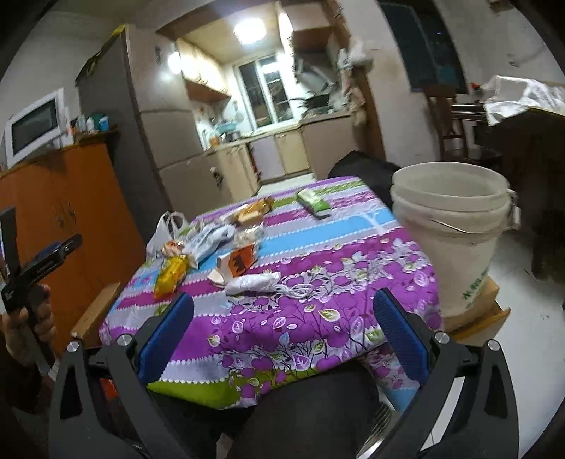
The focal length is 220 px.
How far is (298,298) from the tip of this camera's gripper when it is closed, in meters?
0.138

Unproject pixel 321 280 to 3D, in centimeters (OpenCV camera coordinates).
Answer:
(4.8, 6.3, 27.8)

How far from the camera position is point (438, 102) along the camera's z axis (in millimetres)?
1056

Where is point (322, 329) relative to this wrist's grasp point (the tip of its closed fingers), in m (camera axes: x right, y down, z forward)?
(0.038, 0.065, 0.078)

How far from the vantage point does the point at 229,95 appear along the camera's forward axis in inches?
118.16

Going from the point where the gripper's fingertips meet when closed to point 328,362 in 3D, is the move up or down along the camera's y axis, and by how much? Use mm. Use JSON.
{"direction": "down", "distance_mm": 92}

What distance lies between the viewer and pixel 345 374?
0.180m

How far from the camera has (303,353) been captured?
0.195m

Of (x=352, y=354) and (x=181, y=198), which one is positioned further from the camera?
(x=181, y=198)

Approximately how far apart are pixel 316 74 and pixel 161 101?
1900 mm

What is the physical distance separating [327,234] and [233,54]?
12.404 feet

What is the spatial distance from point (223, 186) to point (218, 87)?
1868 millimetres

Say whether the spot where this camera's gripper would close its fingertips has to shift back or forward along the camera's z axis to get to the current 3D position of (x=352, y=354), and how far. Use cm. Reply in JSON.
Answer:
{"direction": "forward", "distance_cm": 5.0}

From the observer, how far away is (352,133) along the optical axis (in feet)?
5.427

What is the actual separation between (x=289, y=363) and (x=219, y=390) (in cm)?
8.4

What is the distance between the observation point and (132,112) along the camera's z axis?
0.859 m

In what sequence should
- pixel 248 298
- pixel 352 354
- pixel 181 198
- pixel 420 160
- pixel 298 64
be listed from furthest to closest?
1. pixel 298 64
2. pixel 420 160
3. pixel 181 198
4. pixel 248 298
5. pixel 352 354

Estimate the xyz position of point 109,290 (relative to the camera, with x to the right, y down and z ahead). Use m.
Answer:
(-0.766, 0.253, 0.689)

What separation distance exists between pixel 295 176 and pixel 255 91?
1719 millimetres

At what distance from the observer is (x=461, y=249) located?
24.6cm

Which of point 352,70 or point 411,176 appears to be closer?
point 411,176

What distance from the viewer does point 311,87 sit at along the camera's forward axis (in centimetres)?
254.7

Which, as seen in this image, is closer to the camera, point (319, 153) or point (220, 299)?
point (220, 299)

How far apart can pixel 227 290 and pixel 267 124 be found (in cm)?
378.0

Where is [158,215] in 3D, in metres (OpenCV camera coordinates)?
(-0.712, -0.098, 1.063)

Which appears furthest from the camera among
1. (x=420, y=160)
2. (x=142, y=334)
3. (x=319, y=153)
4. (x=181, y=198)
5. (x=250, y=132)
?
(x=250, y=132)

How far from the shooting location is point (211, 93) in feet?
8.271
